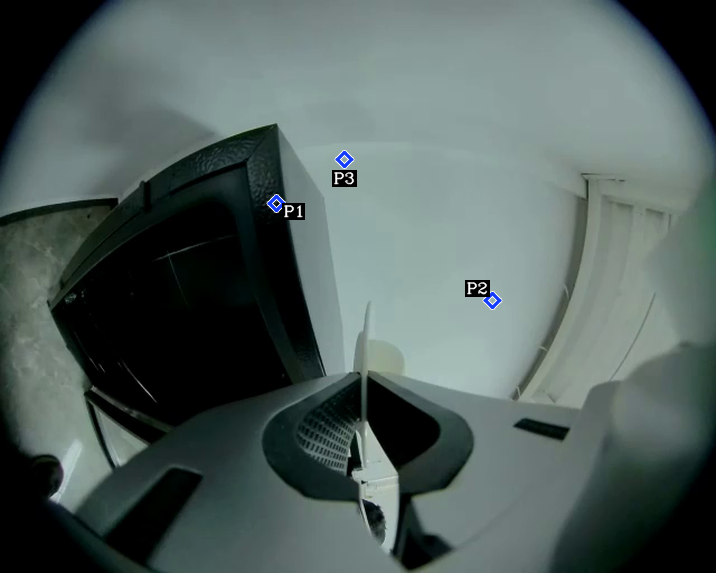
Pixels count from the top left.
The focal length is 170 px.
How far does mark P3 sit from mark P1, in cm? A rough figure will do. approx. 53 cm
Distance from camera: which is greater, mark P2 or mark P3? mark P2
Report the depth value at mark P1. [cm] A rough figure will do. approx. 8 cm
